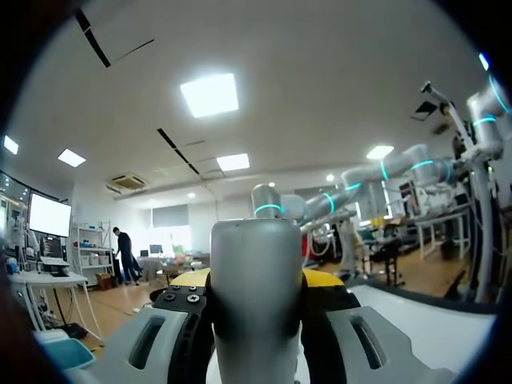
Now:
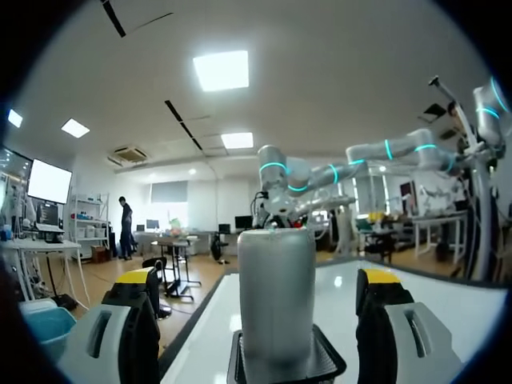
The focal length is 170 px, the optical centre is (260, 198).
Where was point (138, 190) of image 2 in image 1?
[139, 215]
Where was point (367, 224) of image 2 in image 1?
[370, 232]
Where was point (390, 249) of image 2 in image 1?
[395, 255]
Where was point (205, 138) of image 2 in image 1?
[200, 163]
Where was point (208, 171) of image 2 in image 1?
[207, 194]
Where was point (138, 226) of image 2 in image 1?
[142, 252]
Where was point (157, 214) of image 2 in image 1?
[160, 239]
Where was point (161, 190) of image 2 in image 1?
[162, 215]
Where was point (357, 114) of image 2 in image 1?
[349, 123]
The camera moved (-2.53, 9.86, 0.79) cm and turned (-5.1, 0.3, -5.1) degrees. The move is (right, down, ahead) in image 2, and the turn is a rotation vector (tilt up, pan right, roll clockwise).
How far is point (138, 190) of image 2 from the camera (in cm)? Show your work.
Match in image 1: (139, 215)
Lens distortion: too large to triangulate
Depth by eye ≈ 446.6 cm
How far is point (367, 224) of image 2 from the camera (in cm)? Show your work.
Match in image 1: (370, 232)
Lens distortion: too large to triangulate
Depth by eye ≈ 215.9 cm
